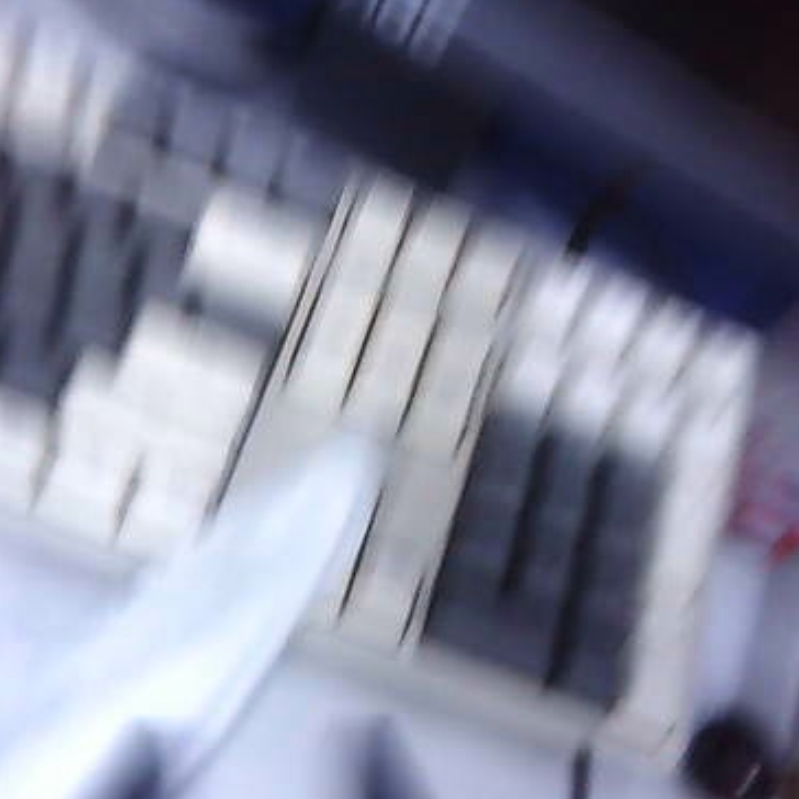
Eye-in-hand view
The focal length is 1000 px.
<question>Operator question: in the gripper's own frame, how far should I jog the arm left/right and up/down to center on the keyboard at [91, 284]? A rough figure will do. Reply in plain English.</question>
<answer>Aligning the claw with the keyboard at [91, 284] in the gripper's frame takes 7 centimeters left and 6 centimeters down.</answer>
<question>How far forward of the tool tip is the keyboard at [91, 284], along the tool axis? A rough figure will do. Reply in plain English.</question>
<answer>For the fingertips to be even with the keyboard at [91, 284], the arm must advance 19 centimeters.</answer>
